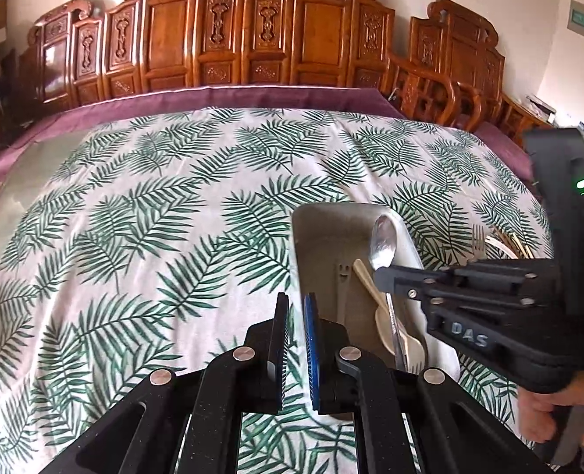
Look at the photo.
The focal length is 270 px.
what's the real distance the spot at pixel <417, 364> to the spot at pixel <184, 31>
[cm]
136.2

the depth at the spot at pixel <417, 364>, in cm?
20.2

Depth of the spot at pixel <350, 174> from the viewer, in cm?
41.9

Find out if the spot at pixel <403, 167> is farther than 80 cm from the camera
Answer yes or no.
no

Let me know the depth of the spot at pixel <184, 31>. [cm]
87.2

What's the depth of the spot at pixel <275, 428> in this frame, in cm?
17.8

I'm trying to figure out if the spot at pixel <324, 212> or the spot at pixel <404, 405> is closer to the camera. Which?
spot at pixel <404, 405>

